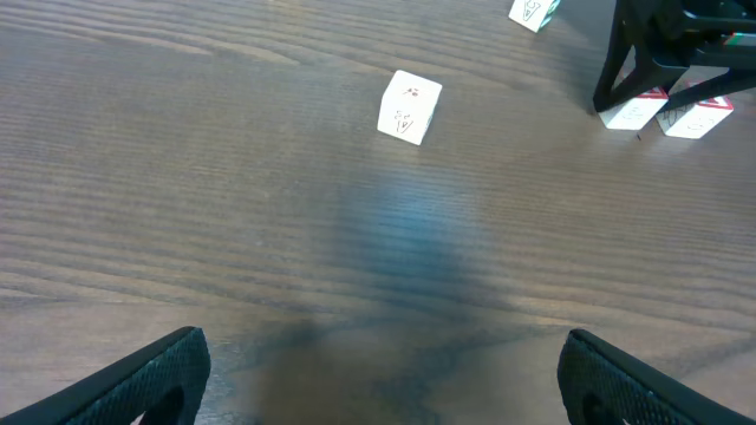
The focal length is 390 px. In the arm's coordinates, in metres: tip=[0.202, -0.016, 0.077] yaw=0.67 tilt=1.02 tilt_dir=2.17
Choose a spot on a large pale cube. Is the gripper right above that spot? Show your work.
Large pale cube: pixel (686, 123)
Spot straight below the gripper: (352, 395)
Gap right in the picture ≈ 0.236 m
Gap up in the picture ≈ 0.185 m
Picture right, in the arm's axes = (cos(yaw), sin(yaw)) = (cos(0.67), sin(0.67)) = (0.784, 0.621)
Picture up, in the arm's axes = (-sin(yaw), cos(yaw)) = (-0.621, 0.784)
Move = gap right × picture right + gap up × picture up = 0.236 × (0.784, 0.621) + 0.185 × (-0.621, 0.784) = (0.070, 0.292) m
Goal = tip + move = (0.202, -0.016) + (0.070, 0.292) = (0.272, 0.276) m
Distance to move = √(0.070² + 0.292²) = 0.300 m
Lined up (within 0.02 m)? 0.300 ≥ 0.02, so no
